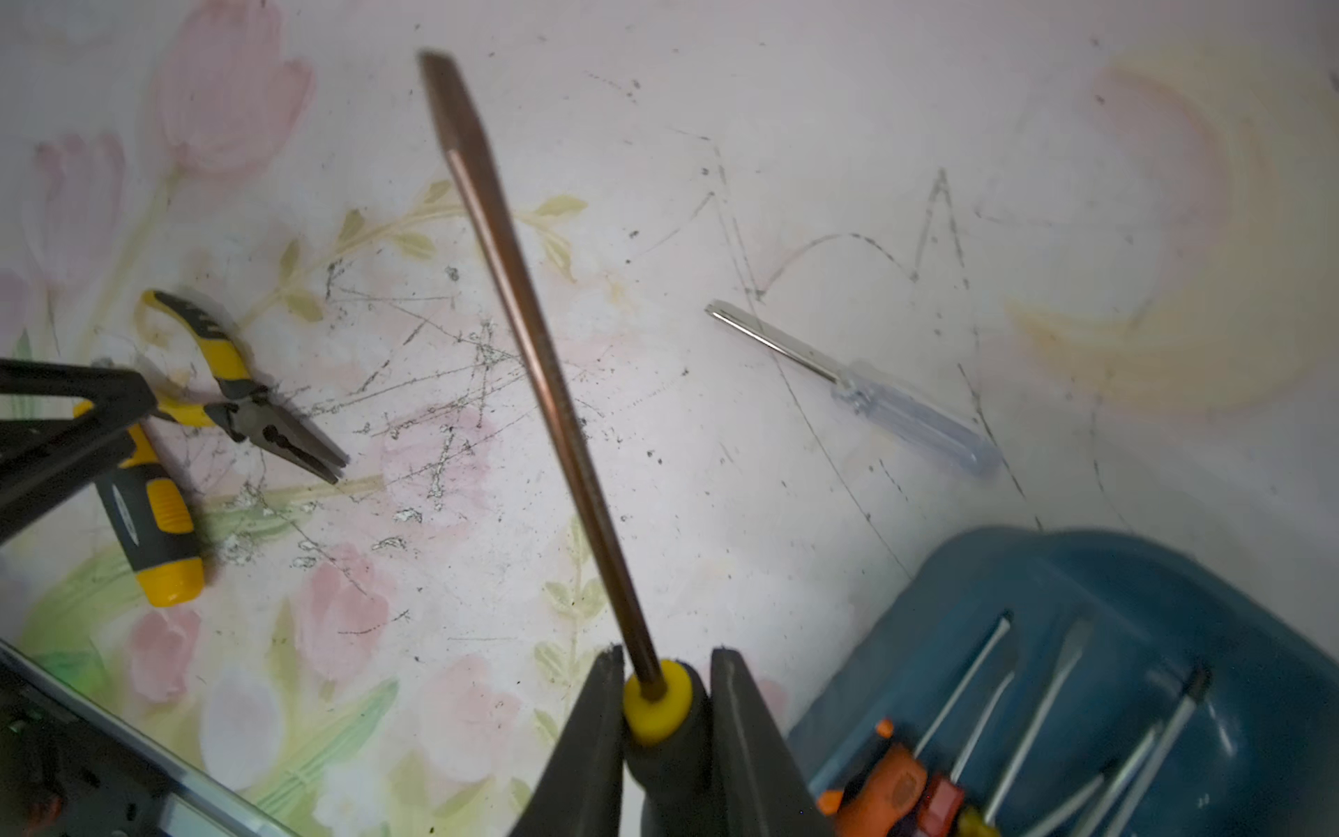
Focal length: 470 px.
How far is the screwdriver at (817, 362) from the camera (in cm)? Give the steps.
Real size ≈ 15.0 cm
Edge pixels: (713, 300), (994, 469)
Size in pixels = sqrt((994 - 713)^2 + (469 - 300)^2) = 328 px
Distance from the camera = focal length * real size / size in pixels = 470 * 15.0 / 328 = 21.5 cm
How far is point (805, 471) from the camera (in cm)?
22.9
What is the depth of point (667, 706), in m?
0.076
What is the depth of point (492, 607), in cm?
25.2
